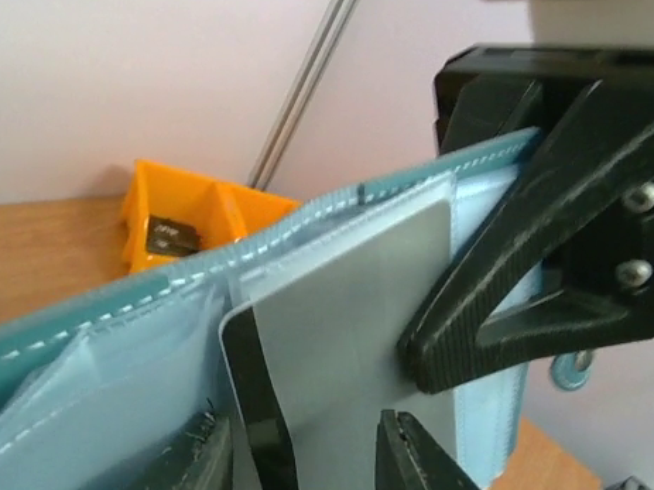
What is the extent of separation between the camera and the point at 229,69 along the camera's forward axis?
0.775 metres

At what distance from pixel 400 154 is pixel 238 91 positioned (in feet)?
0.870

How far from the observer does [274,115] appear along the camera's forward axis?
0.927 meters

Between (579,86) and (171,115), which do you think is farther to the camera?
(171,115)

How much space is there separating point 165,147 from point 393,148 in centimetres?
34.4

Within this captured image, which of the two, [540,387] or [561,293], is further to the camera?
[540,387]

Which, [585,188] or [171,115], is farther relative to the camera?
[171,115]

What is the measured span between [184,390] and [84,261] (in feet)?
1.898

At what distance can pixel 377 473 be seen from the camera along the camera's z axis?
9.4 cm

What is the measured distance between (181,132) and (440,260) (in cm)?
72.4

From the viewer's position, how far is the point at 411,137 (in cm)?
84.9

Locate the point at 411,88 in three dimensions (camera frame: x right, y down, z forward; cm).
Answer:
(12.7, -23.6, 83.8)

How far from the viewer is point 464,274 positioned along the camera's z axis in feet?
0.370

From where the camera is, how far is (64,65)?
0.575 meters

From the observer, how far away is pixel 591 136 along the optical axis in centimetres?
12.1

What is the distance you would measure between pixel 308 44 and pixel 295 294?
85.7 centimetres

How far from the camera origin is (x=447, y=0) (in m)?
0.793

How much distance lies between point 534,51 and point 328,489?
0.130 metres

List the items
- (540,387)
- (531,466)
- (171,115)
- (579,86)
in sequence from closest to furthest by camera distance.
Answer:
(579,86) < (531,466) < (171,115) < (540,387)

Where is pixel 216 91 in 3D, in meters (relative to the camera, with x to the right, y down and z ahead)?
(-0.158, -0.220, 0.781)

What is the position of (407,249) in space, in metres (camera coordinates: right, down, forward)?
(0.015, 0.001, 0.103)

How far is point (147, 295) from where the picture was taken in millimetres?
75

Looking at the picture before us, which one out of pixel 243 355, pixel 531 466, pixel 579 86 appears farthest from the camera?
pixel 531 466
